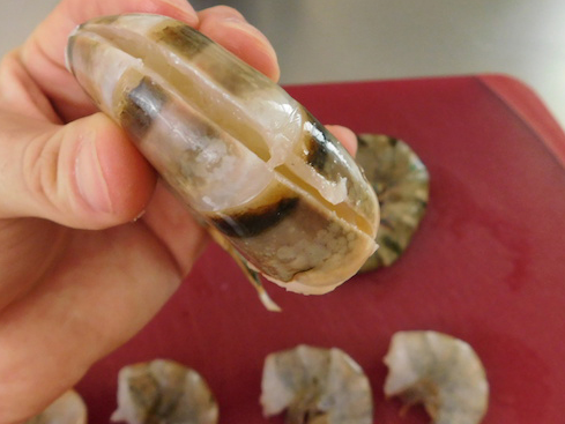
Q: How broad is the shrimp shell seen at <231, 148>?
[a] 29 millimeters
[b] 52 millimeters
[c] 17 millimeters
[d] 91 millimeters
A: a
Q: How far is the shrimp shell seen at <231, 148> from where the picture was taken?
[a] 153 millimeters
[b] 292 millimeters
[c] 80 millimeters
[d] 42 millimeters
A: a
